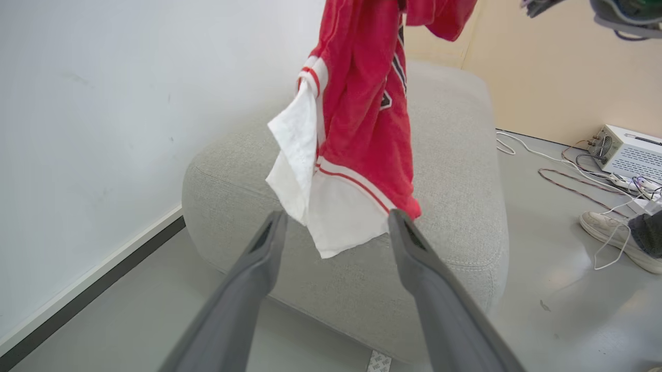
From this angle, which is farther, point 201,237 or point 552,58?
point 552,58

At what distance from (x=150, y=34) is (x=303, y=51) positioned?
644 millimetres

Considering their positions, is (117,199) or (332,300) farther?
(117,199)

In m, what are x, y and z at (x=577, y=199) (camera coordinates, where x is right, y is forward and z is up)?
(1.058, 1.049, -0.011)

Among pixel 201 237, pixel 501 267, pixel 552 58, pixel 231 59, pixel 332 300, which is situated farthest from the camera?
pixel 552 58

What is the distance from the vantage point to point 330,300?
40.7cm

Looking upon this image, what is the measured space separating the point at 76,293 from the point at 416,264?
29.66 inches

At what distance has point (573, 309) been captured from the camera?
2.155 ft

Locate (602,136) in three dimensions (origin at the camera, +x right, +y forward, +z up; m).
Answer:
(1.495, 1.321, 0.335)

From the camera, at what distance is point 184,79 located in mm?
618

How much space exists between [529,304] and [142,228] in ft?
3.45

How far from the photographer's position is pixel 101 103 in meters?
0.47

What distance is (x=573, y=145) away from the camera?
1425mm

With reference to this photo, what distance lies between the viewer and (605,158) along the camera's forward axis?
1.29 m

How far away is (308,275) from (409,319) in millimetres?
160

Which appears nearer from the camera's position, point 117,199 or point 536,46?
point 117,199

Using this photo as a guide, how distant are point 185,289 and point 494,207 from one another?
0.69 m

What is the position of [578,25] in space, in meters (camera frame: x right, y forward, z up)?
(1.180, 1.128, 0.826)

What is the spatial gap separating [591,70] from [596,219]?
84.9 centimetres

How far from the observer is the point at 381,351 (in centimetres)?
43.6

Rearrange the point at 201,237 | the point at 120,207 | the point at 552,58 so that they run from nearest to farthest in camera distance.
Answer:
the point at 201,237
the point at 120,207
the point at 552,58

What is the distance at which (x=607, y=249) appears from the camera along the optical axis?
829 mm

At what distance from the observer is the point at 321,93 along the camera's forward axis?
19.8 centimetres
